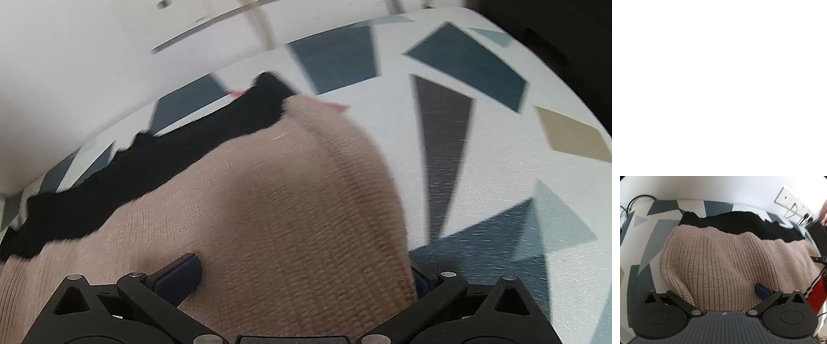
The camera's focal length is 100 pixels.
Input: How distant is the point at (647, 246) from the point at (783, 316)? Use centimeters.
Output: 24.2 centimeters
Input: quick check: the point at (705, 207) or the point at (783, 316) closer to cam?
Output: the point at (783, 316)
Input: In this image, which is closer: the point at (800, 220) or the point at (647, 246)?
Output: the point at (647, 246)
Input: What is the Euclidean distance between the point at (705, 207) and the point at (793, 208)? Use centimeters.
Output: 47.6 centimeters
